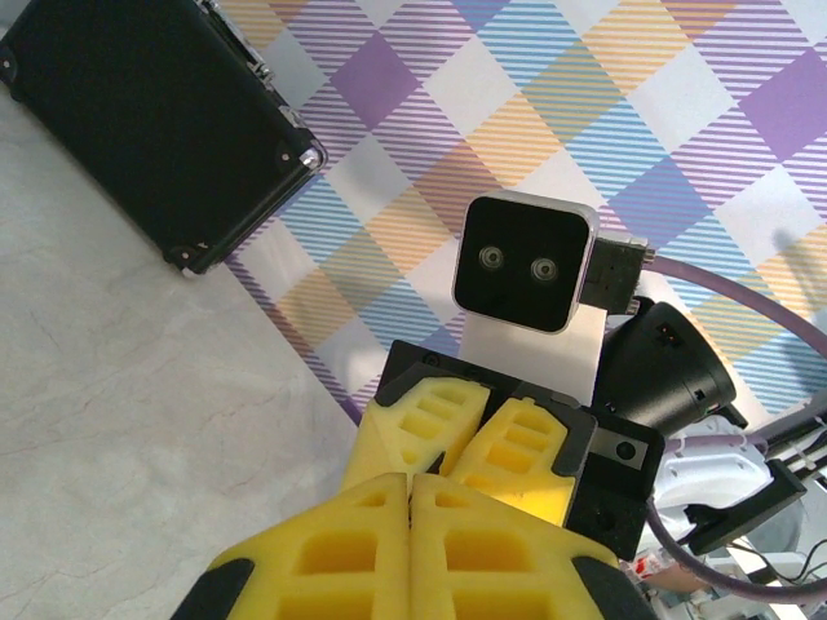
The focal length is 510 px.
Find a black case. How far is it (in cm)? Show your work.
Pixel: (150, 89)
Edges: (87, 168), (236, 28)
Span in the image = √((236 - 87)² + (168 - 28)²) = 204 px
Actual span ≈ 21.6 cm
Distance from the camera = focal length × actual span / span in the image = 510 × 21.6 / 204 = 54.0 cm
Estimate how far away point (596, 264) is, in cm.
16.5
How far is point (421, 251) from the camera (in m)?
0.688
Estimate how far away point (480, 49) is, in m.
0.621
